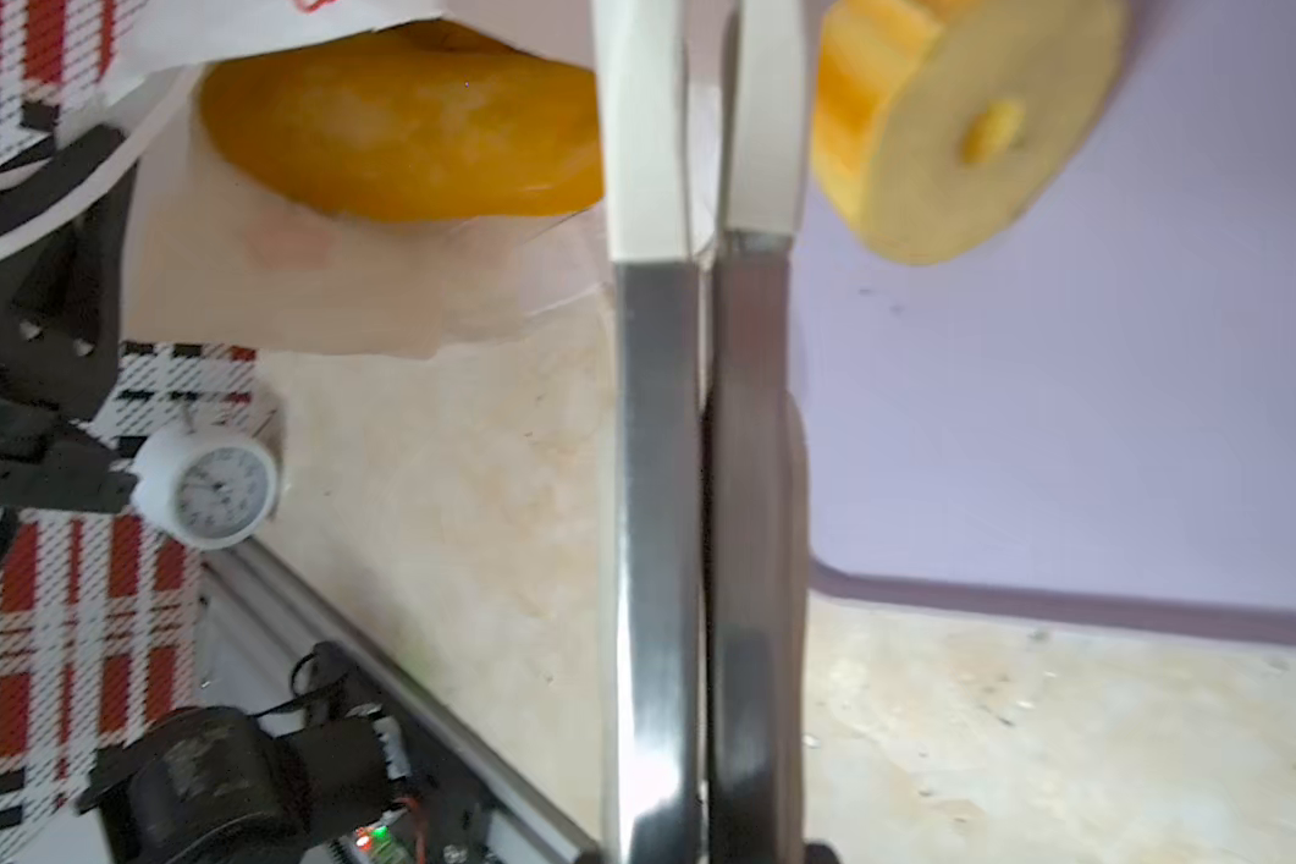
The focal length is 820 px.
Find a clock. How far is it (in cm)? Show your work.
Position in the image: (205, 473)
Edge pixels: (200, 547), (210, 427)
Span in the image = sqrt((210 - 200)^2 + (547 - 427)^2) = 120 px
Real span ≈ 8.3 cm
Depth = focal length * real span / span in the image = 820 * 8.3 / 120 = 56.7 cm
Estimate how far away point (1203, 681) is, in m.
0.24
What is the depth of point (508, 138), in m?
0.35
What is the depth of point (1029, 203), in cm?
26.5
